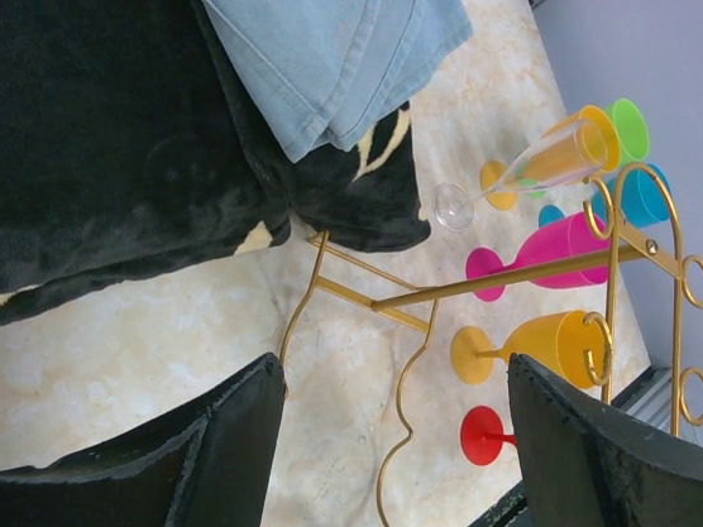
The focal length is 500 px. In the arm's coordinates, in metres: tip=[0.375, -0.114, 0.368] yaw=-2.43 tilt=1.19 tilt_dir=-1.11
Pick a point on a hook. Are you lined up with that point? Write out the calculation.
Hook: pixel (607, 372)
Going straight down, the gripper lands at: (192, 406)
Gap right in the image ≈ 0.135 m
Gap up in the image ≈ 0.009 m
Image right, in the arm's axes = (cos(yaw), sin(yaw)) = (cos(-2.43), sin(-2.43)) = (-0.757, -0.653)
Image up, in the arm's axes = (-sin(yaw), cos(yaw)) = (0.653, -0.757)
Move = gap right · image right + gap up · image up = 0.135 · (-0.757, -0.653) + 0.009 · (0.653, -0.757) = (-0.096, -0.095) m
Goal = tip + move = (0.375, -0.114) + (-0.096, -0.095) = (0.279, -0.209) m
Distance to move = √((-0.096)² + (-0.095)²) = 0.135 m
Lined up (within 0.02 m)? 0.135 ≥ 0.02, so no
